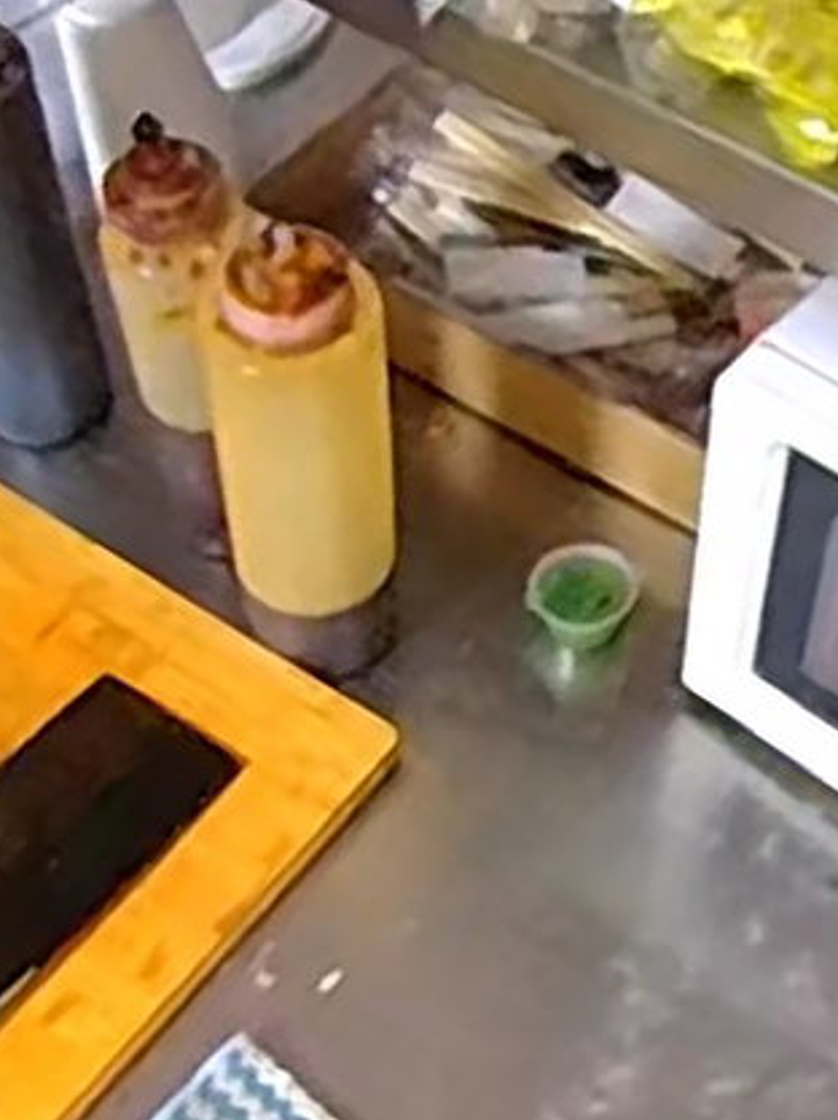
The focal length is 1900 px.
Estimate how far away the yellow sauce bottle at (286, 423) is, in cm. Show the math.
Edge pixels: (284, 223), (316, 622)
Physical size ≈ 18.1 cm
Size in the image = √((316 − 284)² + (622 − 223)²) = 400 px
Depth = focal length × physical size ÷ size in the image = 1900 × 18.1 ÷ 400 = 86.0 cm
